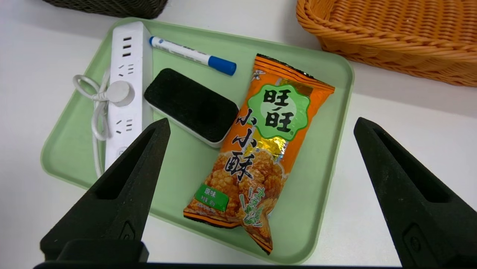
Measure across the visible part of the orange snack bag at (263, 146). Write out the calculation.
True span ≈ 21.0 cm
Endpoints: (228, 228), (298, 69)
Span in pixels = √((298 − 228)² + (228 − 69)²) = 174 px
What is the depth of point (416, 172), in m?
0.08
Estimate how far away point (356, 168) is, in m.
0.28
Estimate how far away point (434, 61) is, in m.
0.26
